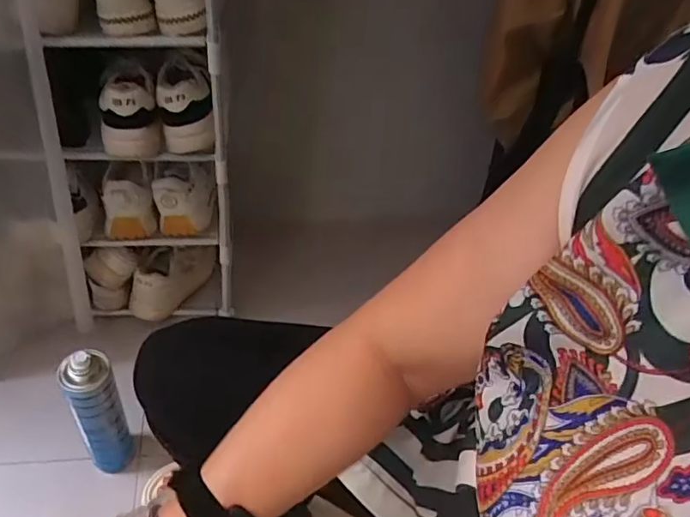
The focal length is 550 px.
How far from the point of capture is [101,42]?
24.89 inches

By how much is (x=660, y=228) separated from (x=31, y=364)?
0.933 meters

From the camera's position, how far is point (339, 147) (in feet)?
3.874

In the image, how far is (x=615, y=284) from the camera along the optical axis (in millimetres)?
206

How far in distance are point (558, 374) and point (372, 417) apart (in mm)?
140

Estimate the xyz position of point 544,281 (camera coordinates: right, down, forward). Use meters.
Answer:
(0.078, 0.009, 0.223)

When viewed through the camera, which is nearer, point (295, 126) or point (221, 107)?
point (221, 107)

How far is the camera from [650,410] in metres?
0.201

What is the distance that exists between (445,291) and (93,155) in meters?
0.593

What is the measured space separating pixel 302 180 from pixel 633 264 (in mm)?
1094

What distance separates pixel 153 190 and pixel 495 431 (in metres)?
0.695

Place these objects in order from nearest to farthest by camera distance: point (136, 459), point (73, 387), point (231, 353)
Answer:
point (231, 353)
point (73, 387)
point (136, 459)

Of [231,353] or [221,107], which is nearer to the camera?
[231,353]

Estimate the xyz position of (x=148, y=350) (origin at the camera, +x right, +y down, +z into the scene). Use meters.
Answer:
(-0.180, 0.084, 0.486)

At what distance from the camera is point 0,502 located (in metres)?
0.731

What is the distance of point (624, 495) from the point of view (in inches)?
8.12

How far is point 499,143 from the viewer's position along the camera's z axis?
3.134 ft

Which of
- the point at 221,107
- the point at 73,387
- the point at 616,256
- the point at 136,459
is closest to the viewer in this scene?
the point at 616,256

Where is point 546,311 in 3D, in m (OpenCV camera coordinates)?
(0.079, 0.021, 0.225)

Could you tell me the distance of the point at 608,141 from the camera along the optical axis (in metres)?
0.214

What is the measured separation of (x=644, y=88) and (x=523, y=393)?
131 mm

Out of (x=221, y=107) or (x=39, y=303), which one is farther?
(x=39, y=303)

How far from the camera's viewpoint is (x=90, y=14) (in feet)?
2.061
